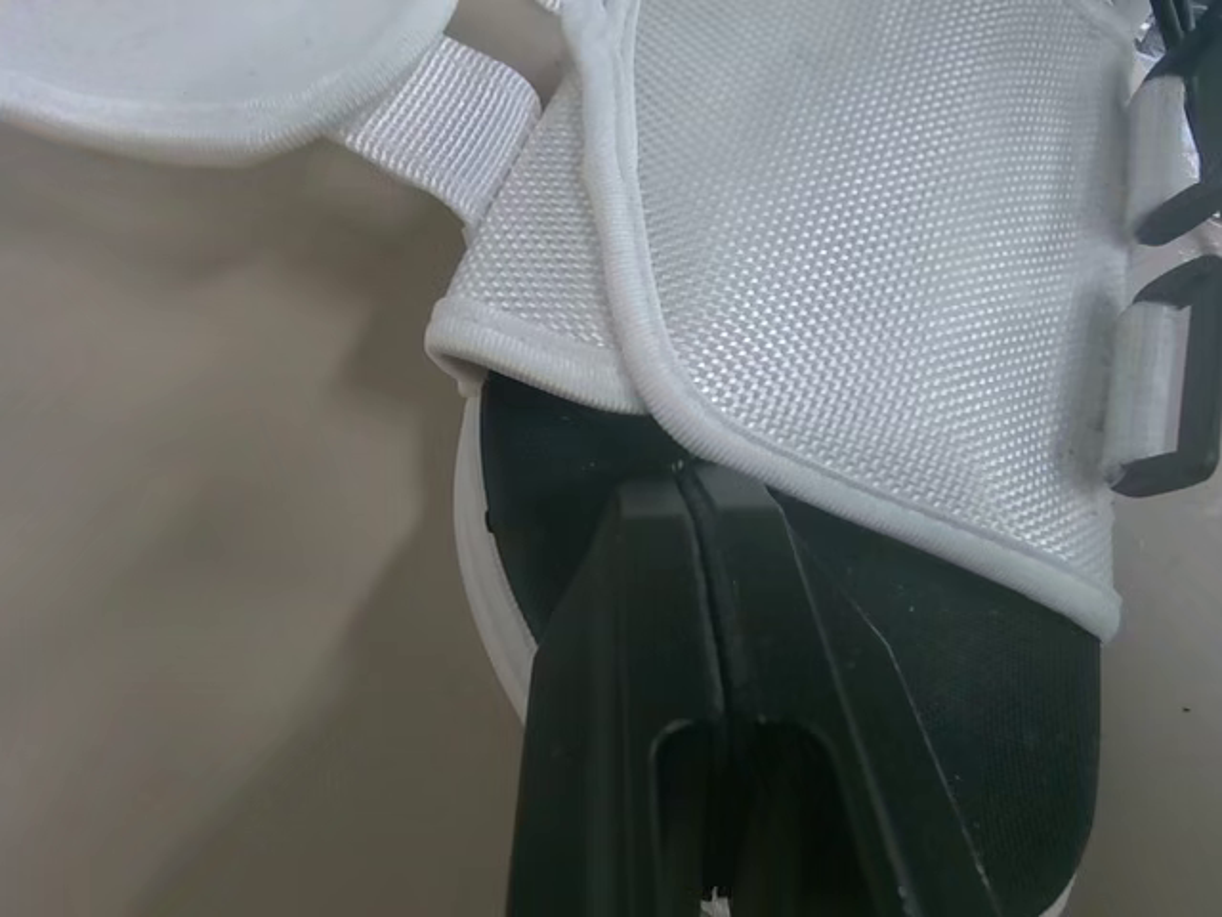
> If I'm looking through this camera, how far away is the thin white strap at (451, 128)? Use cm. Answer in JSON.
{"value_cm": 10.2}
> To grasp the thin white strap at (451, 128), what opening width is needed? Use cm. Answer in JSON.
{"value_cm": 1.8}
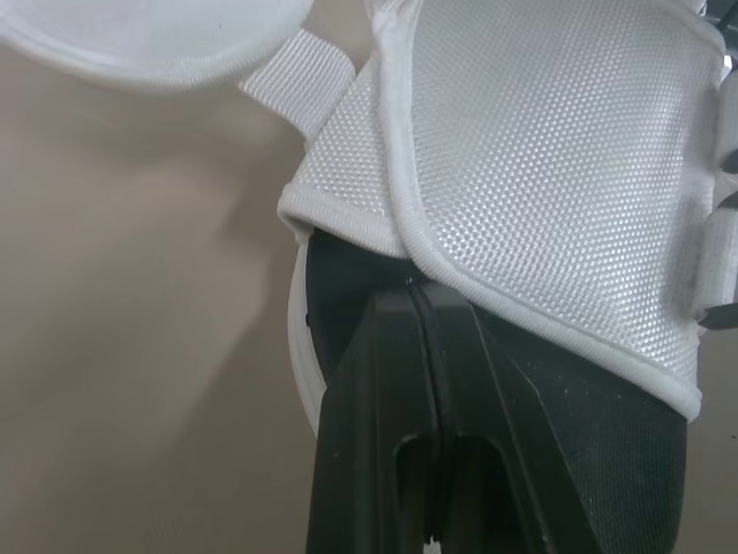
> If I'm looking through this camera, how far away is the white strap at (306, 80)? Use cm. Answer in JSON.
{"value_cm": 10.7}
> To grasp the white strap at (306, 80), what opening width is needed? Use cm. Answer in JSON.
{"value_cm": 1.8}
